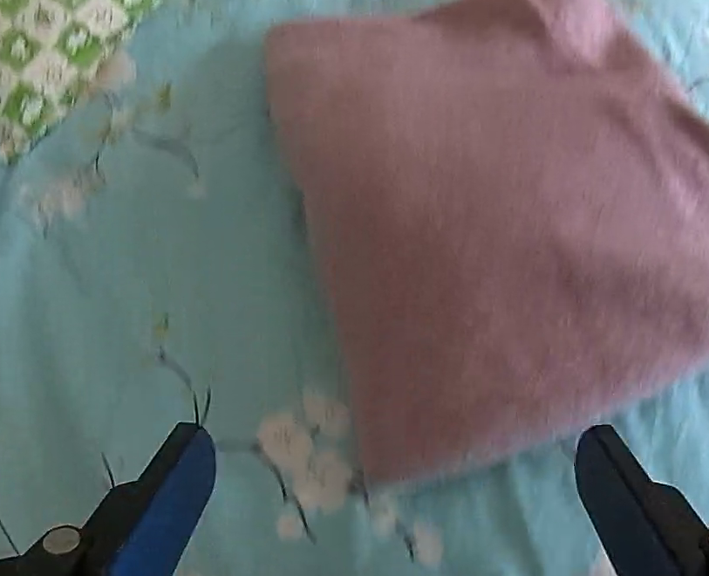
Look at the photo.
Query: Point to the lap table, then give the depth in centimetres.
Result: No lap table visible.
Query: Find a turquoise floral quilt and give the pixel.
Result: (14, 310)
